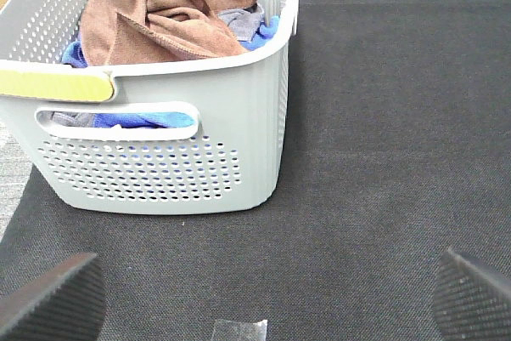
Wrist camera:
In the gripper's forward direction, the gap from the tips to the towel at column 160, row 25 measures 41 cm.
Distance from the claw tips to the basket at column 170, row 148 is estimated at 23 cm.
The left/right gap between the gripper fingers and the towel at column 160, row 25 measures 12 cm left.
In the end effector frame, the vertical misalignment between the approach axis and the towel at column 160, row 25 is 6 cm up.
